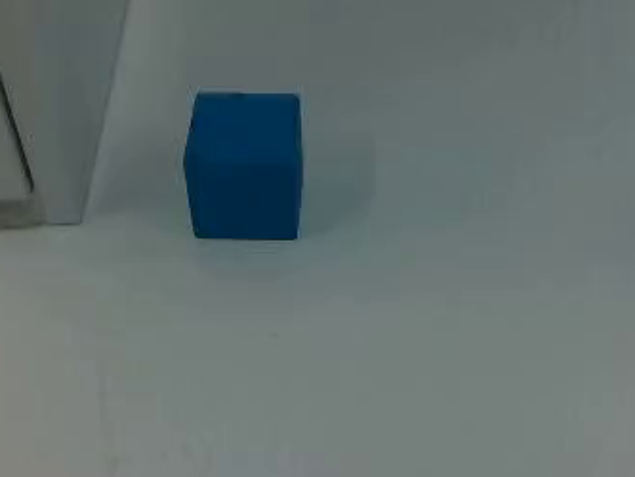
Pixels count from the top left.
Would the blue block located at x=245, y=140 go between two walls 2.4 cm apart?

no

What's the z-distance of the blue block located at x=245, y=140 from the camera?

526 mm

